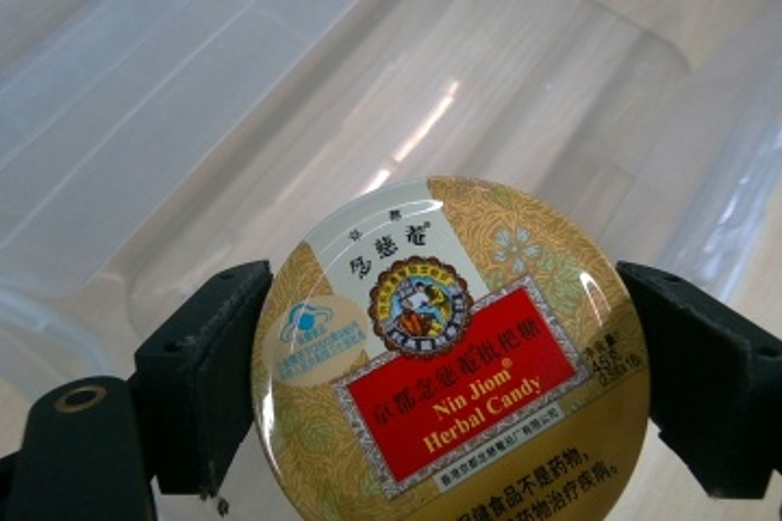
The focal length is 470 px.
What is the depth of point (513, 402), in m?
0.077
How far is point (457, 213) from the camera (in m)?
0.081
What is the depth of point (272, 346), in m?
0.078
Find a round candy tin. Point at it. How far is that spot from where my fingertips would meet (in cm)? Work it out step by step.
Where the fingertips would meet: at (440, 292), depth ≈ 11.4 cm
Round candy tin: at (452, 365), depth ≈ 7.7 cm
Forward = object depth - fingertip depth = 7.7 - 11.4 = -3.7 cm
Right of the fingertips ≈ -0.1 cm
Down from the fingertips ≈ 1.0 cm
Total distance = √(forward² + right² + down²) = √((-3.7)² + (-0.1)² + 1.0²) = 3.8 cm
